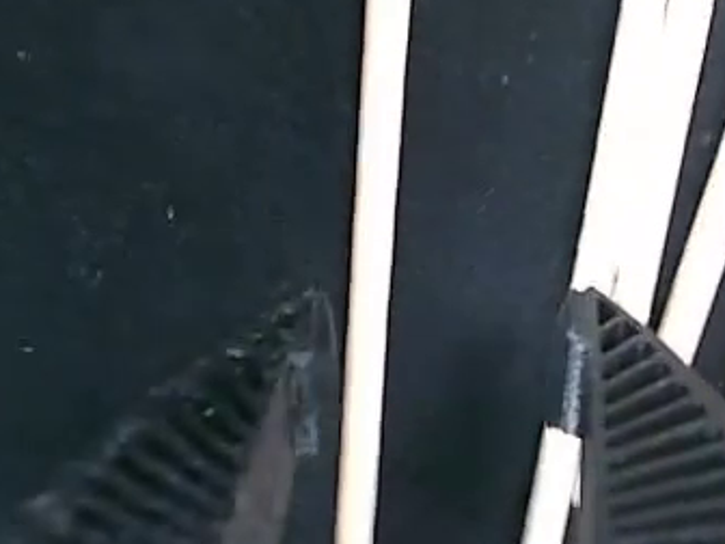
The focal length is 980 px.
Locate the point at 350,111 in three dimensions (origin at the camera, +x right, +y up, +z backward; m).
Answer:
(-0.002, 0.023, -0.136)

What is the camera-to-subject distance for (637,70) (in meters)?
0.132

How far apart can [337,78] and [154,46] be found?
25 mm

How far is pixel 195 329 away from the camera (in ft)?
0.495

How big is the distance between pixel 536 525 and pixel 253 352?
2.62 inches

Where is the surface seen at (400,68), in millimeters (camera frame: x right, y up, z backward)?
(5, 28, -133)

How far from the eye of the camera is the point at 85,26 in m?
0.133

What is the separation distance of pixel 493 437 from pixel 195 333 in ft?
0.162

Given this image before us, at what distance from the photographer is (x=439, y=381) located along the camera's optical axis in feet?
0.502

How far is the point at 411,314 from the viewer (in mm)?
149

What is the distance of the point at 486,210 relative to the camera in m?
0.141

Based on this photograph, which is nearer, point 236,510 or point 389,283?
point 236,510

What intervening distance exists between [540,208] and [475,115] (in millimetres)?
17

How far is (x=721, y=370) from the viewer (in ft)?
0.494

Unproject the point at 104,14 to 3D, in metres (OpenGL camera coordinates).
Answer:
(-0.035, 0.035, -0.132)

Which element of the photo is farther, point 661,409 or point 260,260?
point 260,260

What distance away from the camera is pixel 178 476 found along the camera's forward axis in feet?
0.333

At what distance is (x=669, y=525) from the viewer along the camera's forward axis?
3.67 inches

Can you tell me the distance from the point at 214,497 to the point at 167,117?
6.0cm

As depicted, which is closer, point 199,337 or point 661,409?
point 661,409

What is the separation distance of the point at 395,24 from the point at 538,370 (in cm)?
5.8
